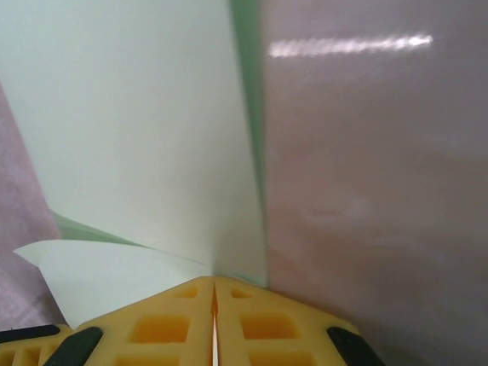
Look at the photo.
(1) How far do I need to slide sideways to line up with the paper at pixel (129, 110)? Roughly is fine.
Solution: 0.02 m to the left.
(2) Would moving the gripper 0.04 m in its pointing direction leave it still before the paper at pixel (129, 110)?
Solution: No.
